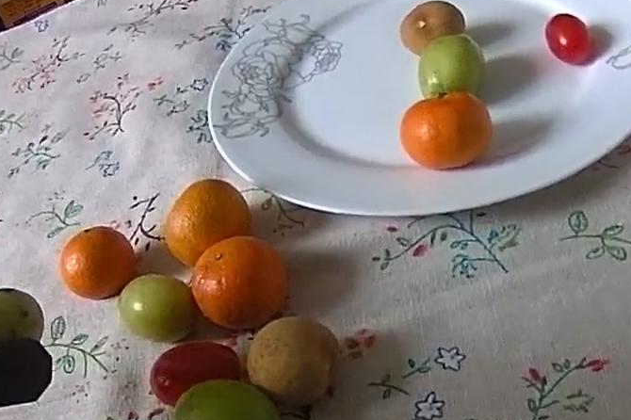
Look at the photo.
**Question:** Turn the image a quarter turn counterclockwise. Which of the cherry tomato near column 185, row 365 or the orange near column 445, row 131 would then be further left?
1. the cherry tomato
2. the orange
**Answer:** 2

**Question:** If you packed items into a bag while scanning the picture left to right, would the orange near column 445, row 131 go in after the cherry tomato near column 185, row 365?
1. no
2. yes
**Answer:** 2

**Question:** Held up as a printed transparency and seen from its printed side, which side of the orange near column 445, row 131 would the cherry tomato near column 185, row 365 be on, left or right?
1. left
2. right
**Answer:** 1

